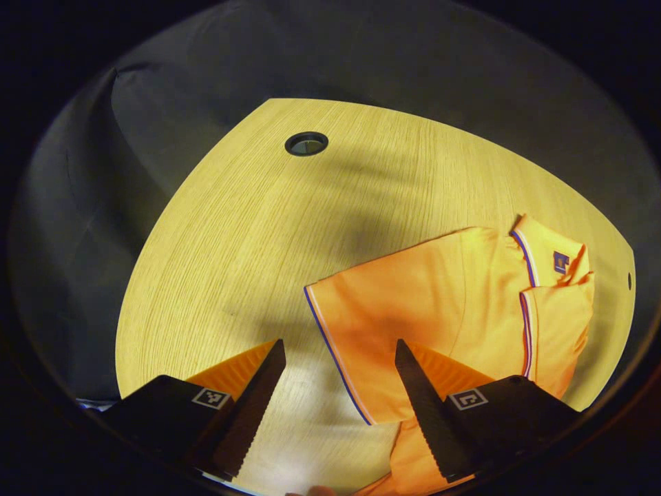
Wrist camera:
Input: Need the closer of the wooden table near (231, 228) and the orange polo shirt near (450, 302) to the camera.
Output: orange polo shirt
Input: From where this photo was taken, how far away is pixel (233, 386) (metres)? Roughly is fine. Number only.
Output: 0.08
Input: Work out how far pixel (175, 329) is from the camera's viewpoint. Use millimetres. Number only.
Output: 170
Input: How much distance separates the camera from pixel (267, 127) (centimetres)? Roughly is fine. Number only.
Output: 27
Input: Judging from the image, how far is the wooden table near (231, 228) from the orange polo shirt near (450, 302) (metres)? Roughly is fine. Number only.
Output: 0.23
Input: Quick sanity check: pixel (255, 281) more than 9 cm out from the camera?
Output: yes
